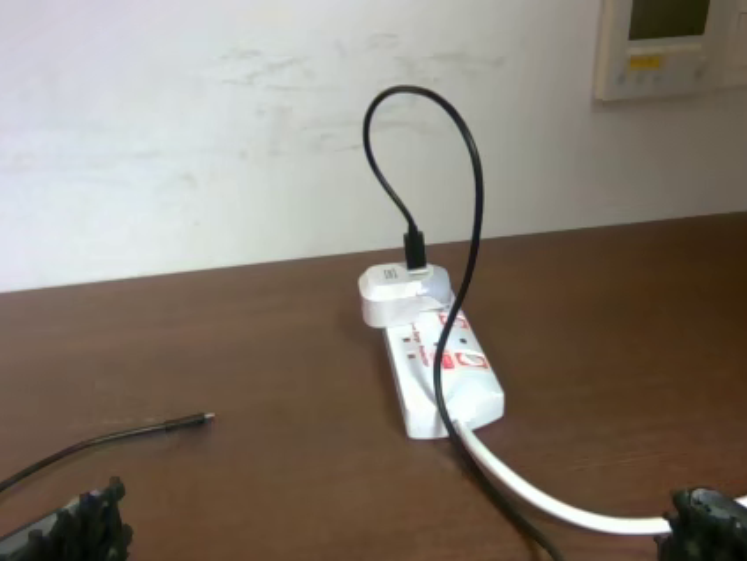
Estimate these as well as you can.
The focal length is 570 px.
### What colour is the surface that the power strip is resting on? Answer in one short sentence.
The surface is brown.

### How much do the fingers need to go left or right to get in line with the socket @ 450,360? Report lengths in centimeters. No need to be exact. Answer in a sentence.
I need to move sideways to line up with the socket @ 450,360, and the move is 3 cm right.

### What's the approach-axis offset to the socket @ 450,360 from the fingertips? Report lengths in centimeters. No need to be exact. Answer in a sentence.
Along the gripper's pointing direction, the socket @ 450,360 lies ahead of the fingertips by 27 cm.

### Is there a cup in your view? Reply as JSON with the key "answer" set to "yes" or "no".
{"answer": "no"}

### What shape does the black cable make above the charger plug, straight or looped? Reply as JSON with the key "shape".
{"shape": "looped"}

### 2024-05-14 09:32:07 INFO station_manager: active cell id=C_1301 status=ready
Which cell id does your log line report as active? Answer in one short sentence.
The active cell id is C_1301.

